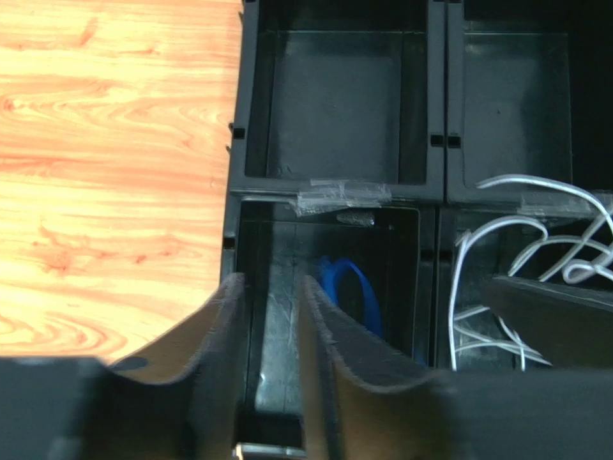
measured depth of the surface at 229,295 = 12 centimetres
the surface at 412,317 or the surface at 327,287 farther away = the surface at 327,287
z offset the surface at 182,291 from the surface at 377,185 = 8 centimetres
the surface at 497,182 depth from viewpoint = 24 centimetres
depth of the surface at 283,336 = 31 centimetres
